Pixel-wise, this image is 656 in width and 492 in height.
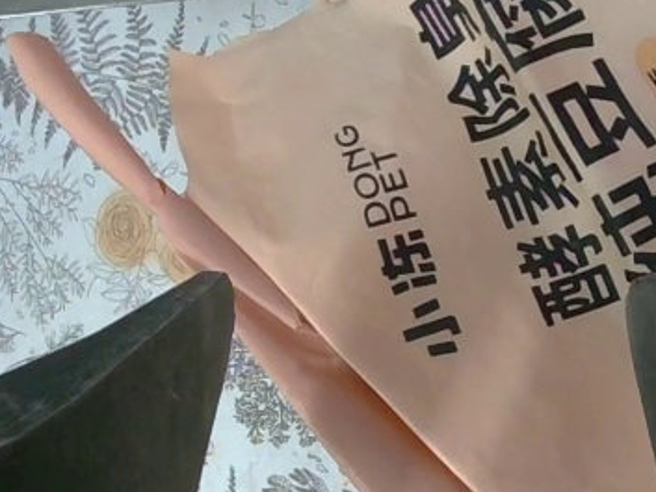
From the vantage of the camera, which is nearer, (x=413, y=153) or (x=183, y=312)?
(x=183, y=312)

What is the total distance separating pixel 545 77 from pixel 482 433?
92 mm

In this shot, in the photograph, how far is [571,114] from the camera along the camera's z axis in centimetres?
20.1

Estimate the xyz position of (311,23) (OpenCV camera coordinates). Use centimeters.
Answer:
(-0.5, -6.8, 24.3)

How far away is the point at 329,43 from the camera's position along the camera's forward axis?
9.22 inches

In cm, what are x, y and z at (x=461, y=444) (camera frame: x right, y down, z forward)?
(3.2, 4.6, 18.9)

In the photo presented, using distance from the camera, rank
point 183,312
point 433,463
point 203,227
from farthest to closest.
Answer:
point 203,227
point 433,463
point 183,312

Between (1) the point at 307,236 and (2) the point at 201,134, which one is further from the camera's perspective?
(2) the point at 201,134

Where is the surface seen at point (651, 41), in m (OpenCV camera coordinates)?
(0.083, -0.052, 0.195)

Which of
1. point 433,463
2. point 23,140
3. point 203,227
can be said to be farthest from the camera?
point 23,140

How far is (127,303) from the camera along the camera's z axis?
0.420 m

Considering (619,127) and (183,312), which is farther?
(619,127)

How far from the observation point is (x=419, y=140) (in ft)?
0.701

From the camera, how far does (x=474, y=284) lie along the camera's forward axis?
20.2 cm

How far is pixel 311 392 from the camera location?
0.195m

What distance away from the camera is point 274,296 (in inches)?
7.96

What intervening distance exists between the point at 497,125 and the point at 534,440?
8.2 cm

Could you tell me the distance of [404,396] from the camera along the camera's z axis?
19.3 centimetres

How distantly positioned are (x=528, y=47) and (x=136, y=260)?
10.46 inches

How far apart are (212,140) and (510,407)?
0.107m

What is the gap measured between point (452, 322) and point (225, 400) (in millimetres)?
211

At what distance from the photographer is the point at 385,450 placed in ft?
0.626

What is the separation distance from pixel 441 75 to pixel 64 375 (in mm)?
152
